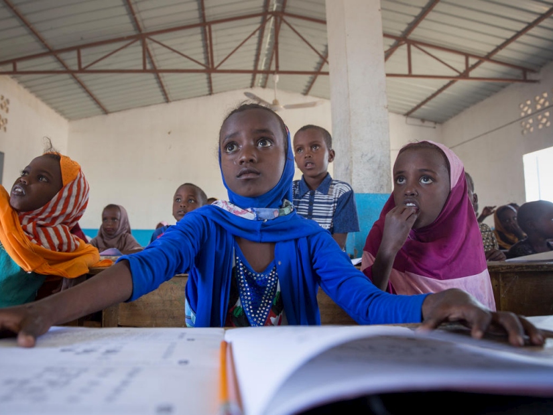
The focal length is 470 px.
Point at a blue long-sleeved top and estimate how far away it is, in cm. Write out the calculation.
Pixel: (293, 273)
Endpoints: (122, 257), (422, 300)
Span in pixels = √((422 - 122)² + (300 - 257)²) = 303 px
Actual span ≈ 47.2 cm
Depth = focal length · actual span / span in pixels = 470 · 47.2 / 303 = 73.2 cm
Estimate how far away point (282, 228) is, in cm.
76.3
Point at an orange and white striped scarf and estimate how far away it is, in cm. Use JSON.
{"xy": [39, 228], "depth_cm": 109.7}
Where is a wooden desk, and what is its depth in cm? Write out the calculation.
Pixel: (173, 307)
Endpoints: (108, 307), (356, 323)
Span in pixels = √((356 - 108)² + (323 - 307)²) = 249 px
Actual span ≈ 58.5 cm
Depth = focal length · actual span / span in pixels = 470 · 58.5 / 249 = 110.4 cm
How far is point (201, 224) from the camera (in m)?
0.745
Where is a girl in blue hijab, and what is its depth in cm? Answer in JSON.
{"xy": [242, 259], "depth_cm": 75.8}
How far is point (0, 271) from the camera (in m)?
1.036
